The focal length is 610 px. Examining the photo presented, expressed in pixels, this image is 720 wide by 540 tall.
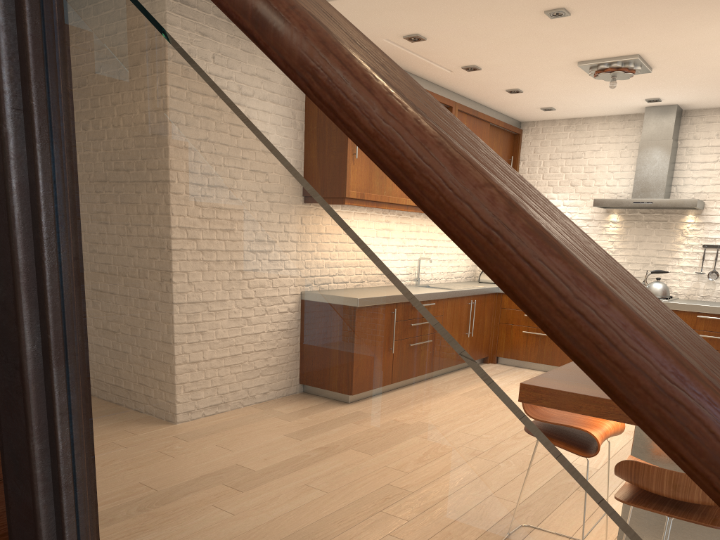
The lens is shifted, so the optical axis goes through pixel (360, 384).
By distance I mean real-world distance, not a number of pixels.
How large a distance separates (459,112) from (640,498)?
5.10 meters

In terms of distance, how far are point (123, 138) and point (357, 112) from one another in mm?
324

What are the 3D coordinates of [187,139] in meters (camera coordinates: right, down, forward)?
(-0.15, -0.22, 0.54)

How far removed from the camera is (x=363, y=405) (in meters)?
0.47

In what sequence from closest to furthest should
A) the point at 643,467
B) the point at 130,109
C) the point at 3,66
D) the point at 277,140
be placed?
1. the point at 130,109
2. the point at 3,66
3. the point at 643,467
4. the point at 277,140

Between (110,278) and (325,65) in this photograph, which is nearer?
(325,65)

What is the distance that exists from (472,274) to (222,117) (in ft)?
25.0

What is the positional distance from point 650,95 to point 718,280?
6.56ft

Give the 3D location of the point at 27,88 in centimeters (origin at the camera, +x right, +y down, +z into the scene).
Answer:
(-35, -31, 65)

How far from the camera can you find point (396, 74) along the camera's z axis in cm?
43

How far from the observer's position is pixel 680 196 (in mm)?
6402

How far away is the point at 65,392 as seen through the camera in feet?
2.43

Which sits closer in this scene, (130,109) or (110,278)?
(130,109)

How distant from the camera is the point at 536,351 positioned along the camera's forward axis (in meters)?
6.99

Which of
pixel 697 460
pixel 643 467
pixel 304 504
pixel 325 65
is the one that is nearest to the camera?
pixel 697 460

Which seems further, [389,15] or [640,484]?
[389,15]

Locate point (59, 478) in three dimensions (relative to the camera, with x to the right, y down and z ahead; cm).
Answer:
(-37, 12, 76)

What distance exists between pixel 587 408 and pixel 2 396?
72.1 inches

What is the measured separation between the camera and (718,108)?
20.0 ft

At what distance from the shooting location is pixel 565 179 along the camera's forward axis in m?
7.07

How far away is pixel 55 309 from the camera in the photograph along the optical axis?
2.34ft

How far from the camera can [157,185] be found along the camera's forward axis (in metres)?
0.58

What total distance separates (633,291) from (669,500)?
1964 millimetres
